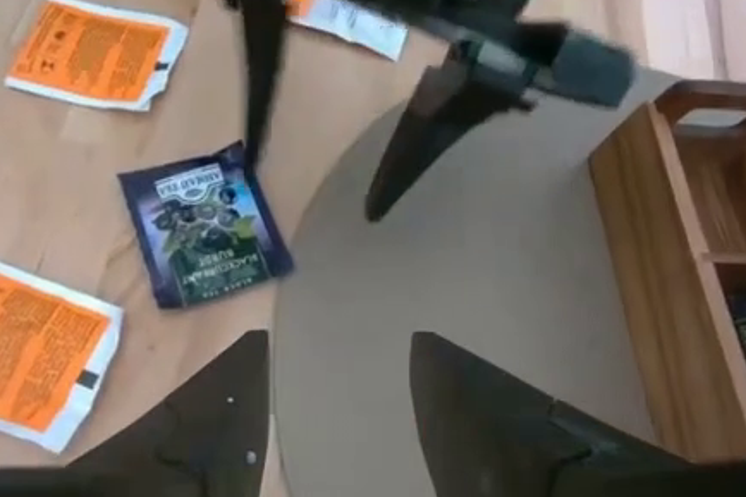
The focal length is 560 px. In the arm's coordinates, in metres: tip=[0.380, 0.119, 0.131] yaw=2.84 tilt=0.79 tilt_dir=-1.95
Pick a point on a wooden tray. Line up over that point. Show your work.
Wooden tray: pixel (714, 214)
Where the gripper would land: (292, 439)
Error right in the picture ≈ 0.224 m
Error up in the picture ≈ 0.117 m
Picture right, in the arm's axes = (cos(yaw), sin(yaw)) = (cos(2.84), sin(2.84)) = (-0.955, 0.297)
Picture up, in the arm's axes = (-sin(yaw), cos(yaw)) = (-0.297, -0.955)
Move = error right × picture right + error up × picture up = 0.224 × (-0.955, 0.297) + 0.117 × (-0.297, -0.955) = (-0.249, -0.045) m
Goal = tip + move = (0.380, 0.119) + (-0.249, -0.045) = (0.131, 0.074) m
Length of the move = √((-0.249)² + (-0.045)²) = 0.253 m
Already lined up (within 0.02 m)? 0.253 ≥ 0.02, so no
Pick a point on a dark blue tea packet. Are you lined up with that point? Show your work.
Dark blue tea packet: pixel (214, 246)
Where the gripper would land: (292, 439)
Error right in the picture ≈ -0.038 m
Error up in the picture ≈ 0.086 m
Picture right, in the arm's axes = (cos(yaw), sin(yaw)) = (cos(2.84), sin(2.84)) = (-0.955, 0.297)
Picture up, in the arm's axes = (-sin(yaw), cos(yaw)) = (-0.297, -0.955)
Move = error right × picture right + error up × picture up = -0.038 × (-0.955, 0.297) + 0.086 × (-0.297, -0.955) = (0.011, -0.093) m
Goal = tip + move = (0.380, 0.119) + (0.011, -0.093) = (0.391, 0.026) m
Length of the move = √(0.011² + (-0.093)²) = 0.094 m
Lined up (within 0.02 m)? 0.094 ≥ 0.02, so no
